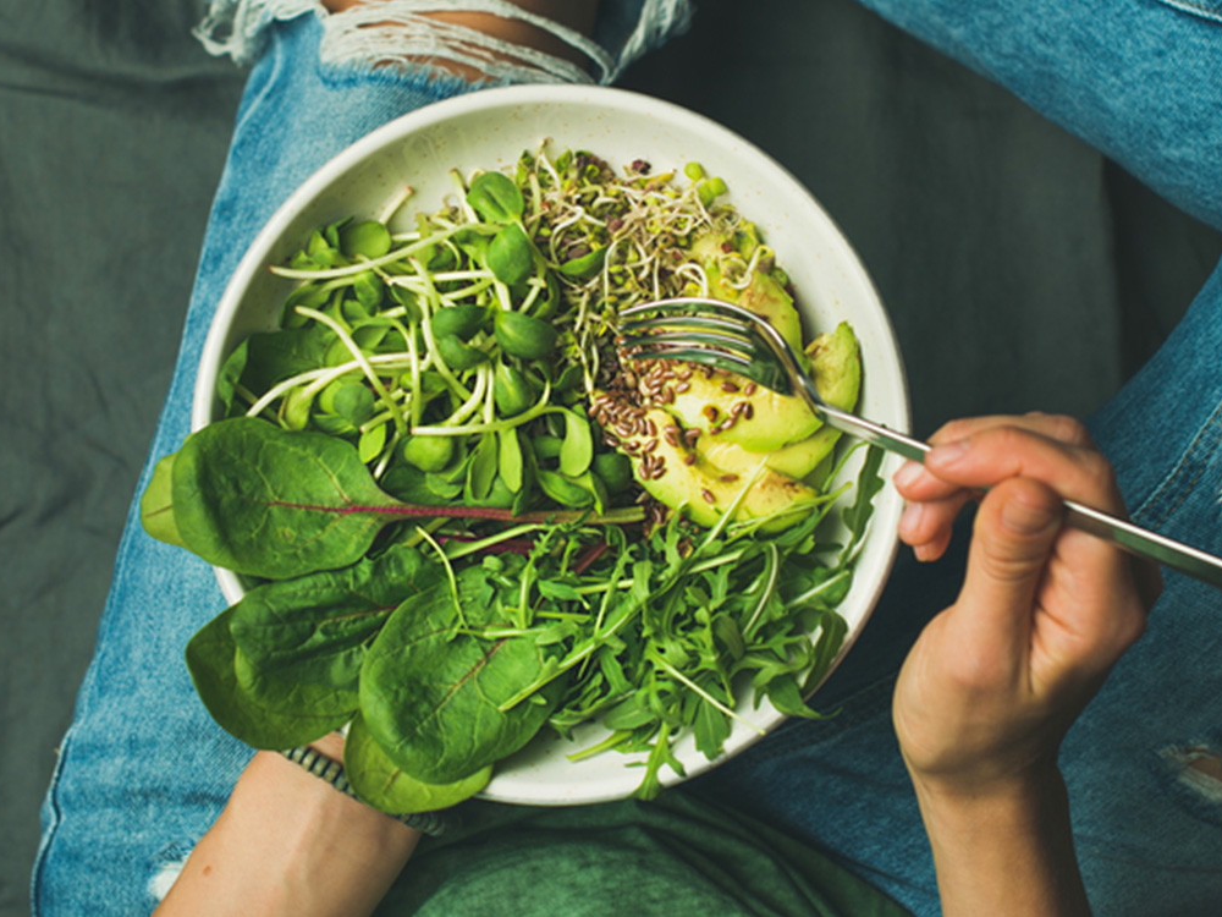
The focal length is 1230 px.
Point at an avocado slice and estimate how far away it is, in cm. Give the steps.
Location: (709, 479)
Opposite edges: (615, 432), (798, 516)
Span in the image = sqrt((798 - 615)**2 + (516 - 432)**2) = 201 px
Real span ~ 4.7 cm
Distance = focal length * real span / span in the image = 1230 * 4.7 / 201 = 28.8 cm
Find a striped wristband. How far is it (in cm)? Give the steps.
Location: (342, 784)
Opposite edges: (287, 748), (441, 833)
Span in the image = sqrt((441 - 287)**2 + (833 - 748)**2) = 176 px
Real span ~ 4.8 cm
Distance = focal length * real span / span in the image = 1230 * 4.8 / 176 = 33.5 cm
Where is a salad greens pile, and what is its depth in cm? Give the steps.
Location: (511, 490)
Opposite edges: (192, 638), (852, 369)
Span in the image = sqrt((852 - 192)**2 + (638 - 369)**2) = 713 px
Real span ~ 17.1 cm
Distance = focal length * real span / span in the image = 1230 * 17.1 / 713 = 29.5 cm
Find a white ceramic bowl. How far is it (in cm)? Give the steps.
Location: (615, 142)
Opposite edges: (439, 103), (846, 648)
Span in the image = sqrt((846 - 439)**2 + (648 - 103)**2) = 680 px
Real span ~ 16.7 cm
Distance = focal length * real span / span in the image = 1230 * 16.7 / 680 = 30.2 cm
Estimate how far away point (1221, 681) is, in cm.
34.6
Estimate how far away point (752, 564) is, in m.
0.294
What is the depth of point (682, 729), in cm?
29.5
